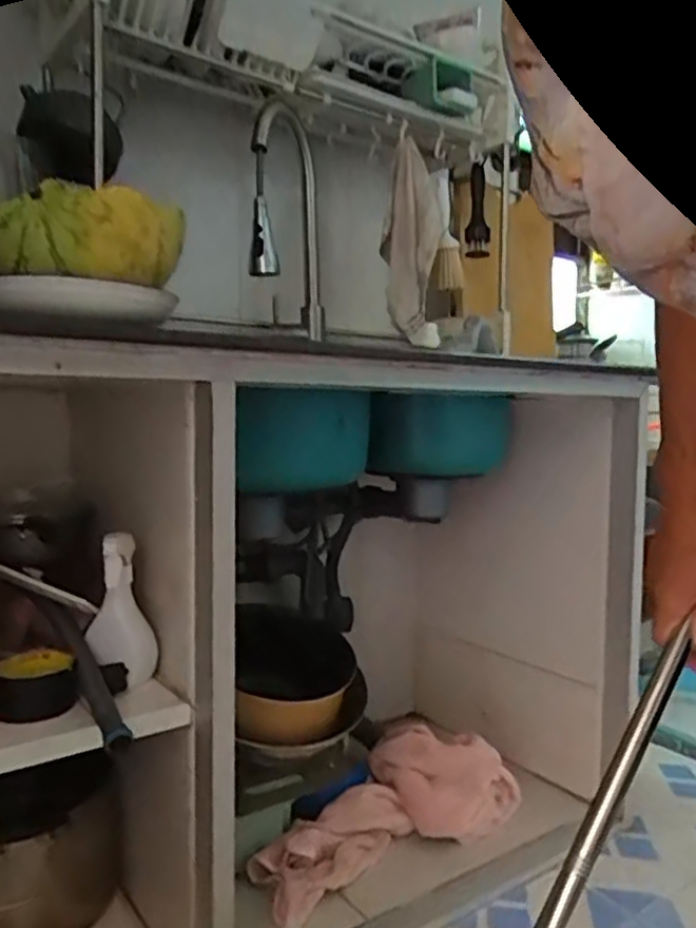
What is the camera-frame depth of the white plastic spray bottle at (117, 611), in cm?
87.9
